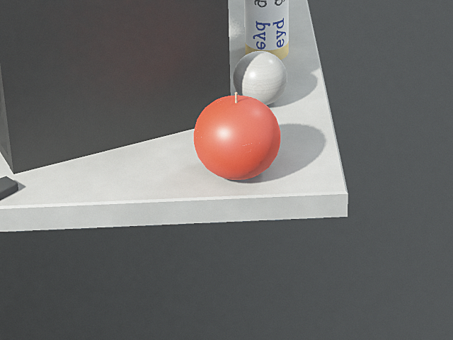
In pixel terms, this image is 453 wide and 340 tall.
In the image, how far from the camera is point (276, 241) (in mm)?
2373

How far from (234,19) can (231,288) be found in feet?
2.291

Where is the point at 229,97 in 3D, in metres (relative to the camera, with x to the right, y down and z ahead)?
(0.003, -0.069, 1.359)

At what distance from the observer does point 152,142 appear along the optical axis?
1.438 metres

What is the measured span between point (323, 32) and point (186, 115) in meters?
1.607

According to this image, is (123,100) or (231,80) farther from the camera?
(231,80)

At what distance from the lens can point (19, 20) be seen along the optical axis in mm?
1315

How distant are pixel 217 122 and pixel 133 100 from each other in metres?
0.116

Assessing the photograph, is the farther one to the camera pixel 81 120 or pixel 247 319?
pixel 247 319

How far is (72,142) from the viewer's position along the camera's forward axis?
4.605 feet

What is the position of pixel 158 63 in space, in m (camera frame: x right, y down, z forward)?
(-0.067, -0.105, 1.402)

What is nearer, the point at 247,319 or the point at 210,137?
the point at 210,137

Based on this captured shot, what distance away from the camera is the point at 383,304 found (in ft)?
7.289

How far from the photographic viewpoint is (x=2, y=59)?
4.353ft

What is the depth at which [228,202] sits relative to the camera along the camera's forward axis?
4.438 feet

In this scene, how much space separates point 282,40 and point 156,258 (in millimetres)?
840

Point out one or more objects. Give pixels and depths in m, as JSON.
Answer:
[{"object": "ball", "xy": [260, 76], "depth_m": 1.458}]

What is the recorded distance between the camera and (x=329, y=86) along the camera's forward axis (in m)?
2.816
